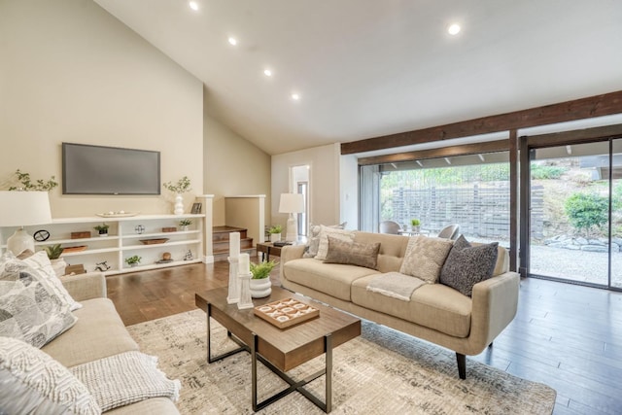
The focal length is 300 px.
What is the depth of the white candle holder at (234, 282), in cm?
218.2
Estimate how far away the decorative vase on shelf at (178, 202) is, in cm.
550.4
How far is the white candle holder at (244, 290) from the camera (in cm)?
207.8
